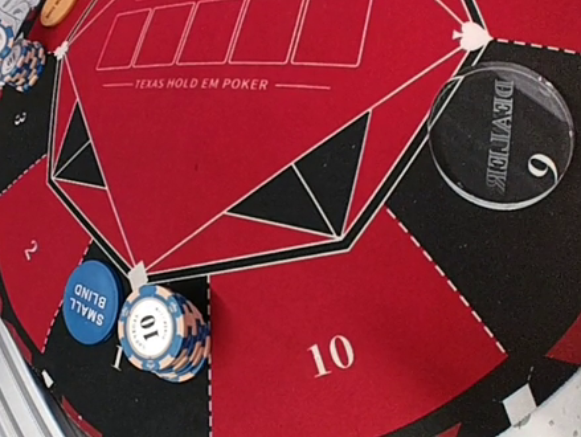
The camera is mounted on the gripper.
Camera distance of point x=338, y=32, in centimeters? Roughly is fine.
21 centimeters
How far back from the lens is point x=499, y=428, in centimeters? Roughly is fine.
15 centimeters
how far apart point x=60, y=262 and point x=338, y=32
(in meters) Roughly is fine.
0.21 meters
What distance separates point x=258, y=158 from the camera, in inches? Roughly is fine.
8 inches
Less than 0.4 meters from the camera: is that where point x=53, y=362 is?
yes
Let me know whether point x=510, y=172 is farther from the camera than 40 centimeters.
no
